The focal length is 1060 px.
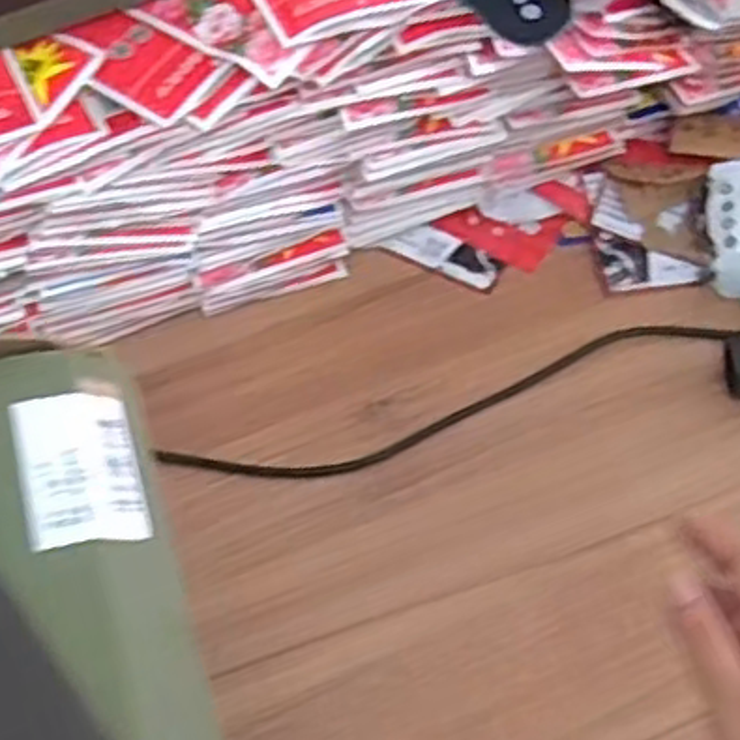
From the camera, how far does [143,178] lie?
28.32 inches

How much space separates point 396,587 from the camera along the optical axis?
2.399 feet

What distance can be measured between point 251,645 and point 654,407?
1.137 feet

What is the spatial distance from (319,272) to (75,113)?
249 mm

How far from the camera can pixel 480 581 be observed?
2.443 feet

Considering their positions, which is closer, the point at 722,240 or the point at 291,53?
the point at 291,53

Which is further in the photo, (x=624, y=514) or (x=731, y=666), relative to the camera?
(x=624, y=514)

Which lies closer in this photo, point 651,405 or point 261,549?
point 261,549

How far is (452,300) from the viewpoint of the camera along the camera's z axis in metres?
0.86

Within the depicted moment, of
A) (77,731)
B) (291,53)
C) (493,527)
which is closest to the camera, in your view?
(77,731)

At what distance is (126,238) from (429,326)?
0.25m

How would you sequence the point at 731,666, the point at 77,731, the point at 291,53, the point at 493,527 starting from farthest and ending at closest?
the point at 493,527 > the point at 291,53 > the point at 731,666 > the point at 77,731

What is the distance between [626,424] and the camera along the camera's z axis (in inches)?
31.33

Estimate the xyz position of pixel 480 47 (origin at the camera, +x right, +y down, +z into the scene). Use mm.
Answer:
(77, -223, 731)

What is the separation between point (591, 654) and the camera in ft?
2.34

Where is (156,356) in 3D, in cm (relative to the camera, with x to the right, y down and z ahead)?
(-16.4, -1.0, 82.0)

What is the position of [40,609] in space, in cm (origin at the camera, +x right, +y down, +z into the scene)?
(-12.0, 8.8, 39.0)

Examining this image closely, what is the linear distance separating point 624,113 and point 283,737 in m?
0.56

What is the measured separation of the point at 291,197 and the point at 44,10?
0.21 m

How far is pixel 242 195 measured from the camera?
77.3 centimetres

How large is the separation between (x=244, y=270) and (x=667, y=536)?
38.0 cm

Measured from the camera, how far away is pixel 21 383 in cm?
44.1

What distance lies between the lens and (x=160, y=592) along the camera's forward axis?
408mm
